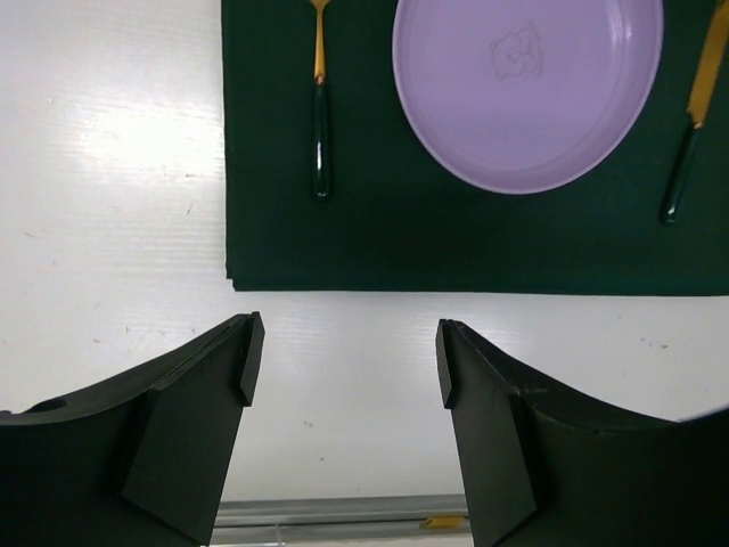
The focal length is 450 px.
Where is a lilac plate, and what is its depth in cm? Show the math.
Location: (519, 91)
Endpoints: (400, 96), (647, 96)
Span in the image = 647 − 400 = 247 px
Real span ≈ 18.7 cm
Distance = focal length × real span ÷ span in the image = 450 × 18.7 ÷ 247 = 34.1 cm
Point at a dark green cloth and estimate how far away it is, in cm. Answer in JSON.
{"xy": [403, 227], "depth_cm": 35.8}
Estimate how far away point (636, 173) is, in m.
0.373
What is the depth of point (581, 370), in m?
0.429
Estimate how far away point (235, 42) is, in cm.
30.7
